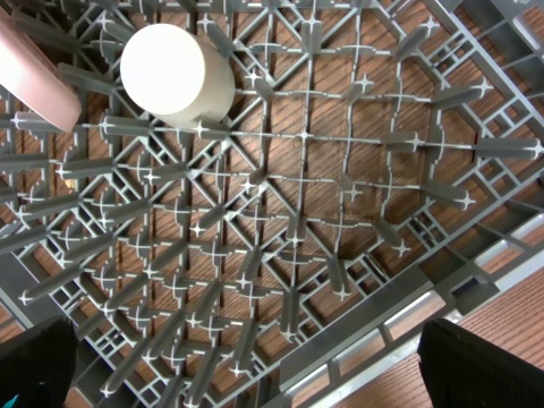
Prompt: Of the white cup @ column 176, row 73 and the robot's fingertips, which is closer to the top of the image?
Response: The white cup @ column 176, row 73 is closer to the top edge than the robot's fingertips.

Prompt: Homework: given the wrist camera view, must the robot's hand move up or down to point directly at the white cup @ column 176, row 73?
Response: Up, as the camera sees it.

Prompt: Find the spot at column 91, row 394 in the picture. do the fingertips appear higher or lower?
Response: In the picture, the fingertips appear higher than the spot at column 91, row 394.

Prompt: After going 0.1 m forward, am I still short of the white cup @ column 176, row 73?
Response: yep

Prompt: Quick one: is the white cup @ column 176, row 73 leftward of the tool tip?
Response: yep

